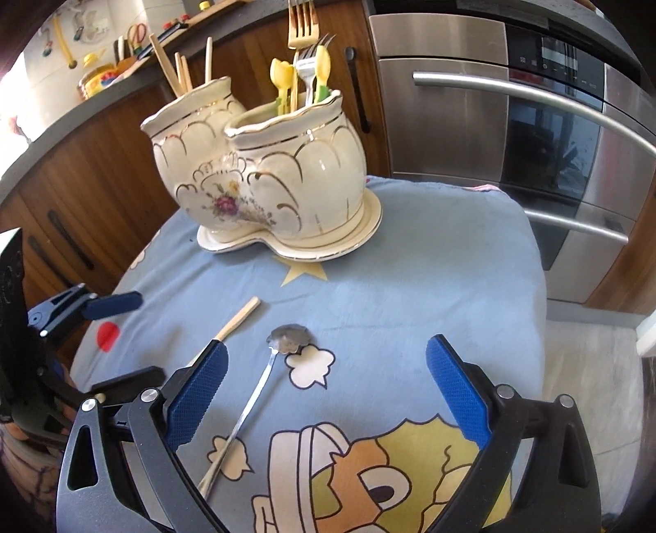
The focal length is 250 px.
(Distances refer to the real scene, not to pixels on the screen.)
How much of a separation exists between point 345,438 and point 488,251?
6.46 inches

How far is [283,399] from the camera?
0.441ft

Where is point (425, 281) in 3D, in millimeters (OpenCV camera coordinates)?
(67, 7, 166)

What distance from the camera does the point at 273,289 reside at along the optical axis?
7.60 inches

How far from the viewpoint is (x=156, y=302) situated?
0.693 feet

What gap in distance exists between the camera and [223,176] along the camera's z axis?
15.5cm

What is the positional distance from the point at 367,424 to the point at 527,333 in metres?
0.114

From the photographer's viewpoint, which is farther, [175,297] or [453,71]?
[453,71]

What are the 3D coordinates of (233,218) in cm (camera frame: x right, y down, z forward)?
(-7.7, -4.2, 19.2)

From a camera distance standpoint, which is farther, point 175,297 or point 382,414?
point 175,297

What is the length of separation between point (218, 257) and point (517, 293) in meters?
0.257

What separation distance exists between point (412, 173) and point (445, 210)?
0.811ft

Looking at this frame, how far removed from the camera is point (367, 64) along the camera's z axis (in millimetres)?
284

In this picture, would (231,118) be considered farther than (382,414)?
Yes

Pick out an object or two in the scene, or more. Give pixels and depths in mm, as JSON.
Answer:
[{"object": "spoon", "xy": [262, 377], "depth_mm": 146}]

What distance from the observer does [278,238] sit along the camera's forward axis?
191 mm

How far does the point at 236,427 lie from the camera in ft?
0.412

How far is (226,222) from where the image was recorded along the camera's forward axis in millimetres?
196
